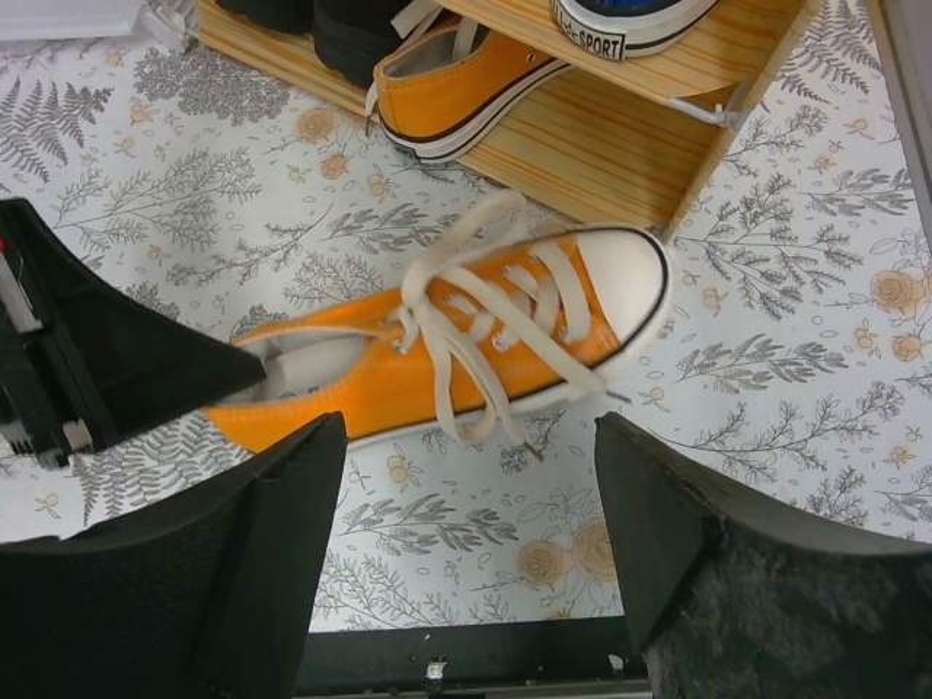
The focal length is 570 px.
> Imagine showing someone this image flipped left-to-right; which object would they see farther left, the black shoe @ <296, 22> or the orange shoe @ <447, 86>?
The orange shoe.
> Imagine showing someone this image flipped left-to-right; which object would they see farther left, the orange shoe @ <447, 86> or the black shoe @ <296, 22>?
The orange shoe.
